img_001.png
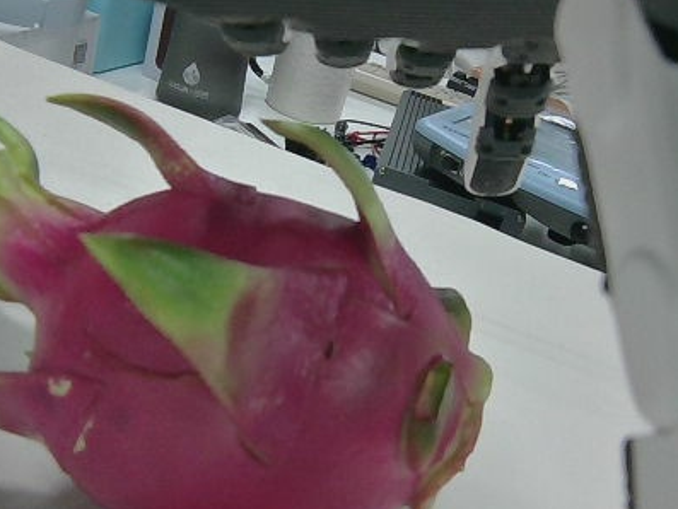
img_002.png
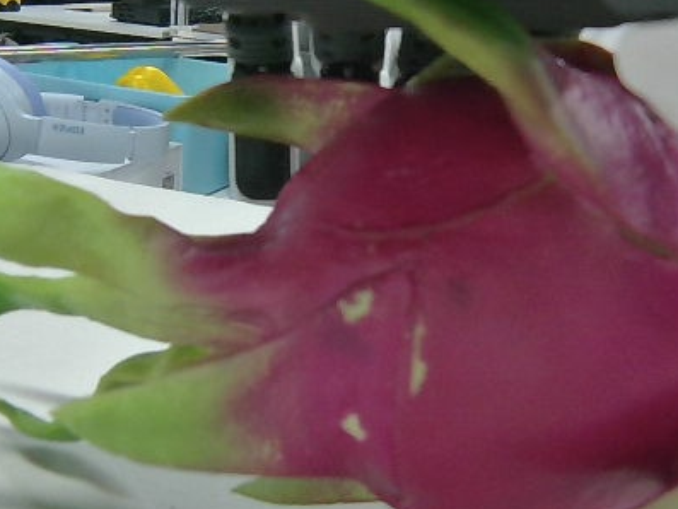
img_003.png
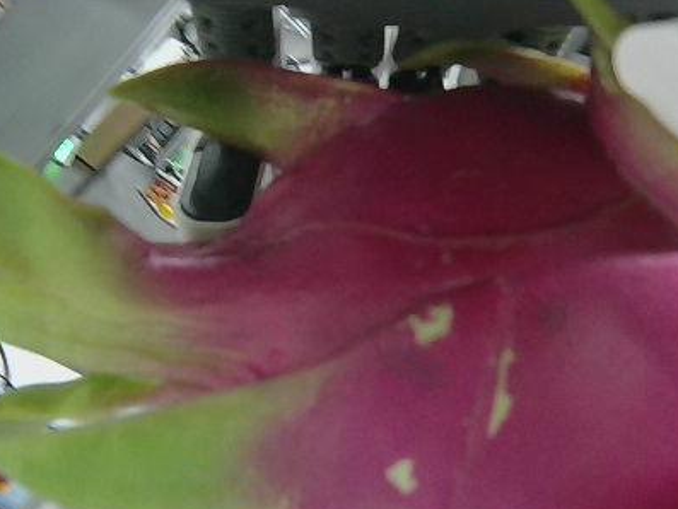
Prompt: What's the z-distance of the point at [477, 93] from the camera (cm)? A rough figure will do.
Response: About 11 cm.

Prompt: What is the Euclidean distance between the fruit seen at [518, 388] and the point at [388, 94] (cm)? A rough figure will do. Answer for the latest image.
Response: About 4 cm apart.

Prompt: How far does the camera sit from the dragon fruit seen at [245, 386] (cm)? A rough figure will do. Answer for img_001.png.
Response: Approximately 18 cm.

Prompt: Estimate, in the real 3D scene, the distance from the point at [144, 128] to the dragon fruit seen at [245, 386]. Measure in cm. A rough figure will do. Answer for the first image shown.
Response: Estimated: 9 cm.

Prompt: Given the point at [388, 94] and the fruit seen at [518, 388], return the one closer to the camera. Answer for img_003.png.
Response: Pretty sure it's the fruit seen at [518, 388].

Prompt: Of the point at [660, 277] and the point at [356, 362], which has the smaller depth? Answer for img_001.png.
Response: The point at [660, 277] is closest.

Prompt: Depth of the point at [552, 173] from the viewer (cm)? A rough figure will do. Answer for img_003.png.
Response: Roughly 10 cm.

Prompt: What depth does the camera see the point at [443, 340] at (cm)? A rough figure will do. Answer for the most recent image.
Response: About 9 cm from the camera.

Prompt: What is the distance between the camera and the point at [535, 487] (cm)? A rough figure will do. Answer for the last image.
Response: It's 9 cm away.

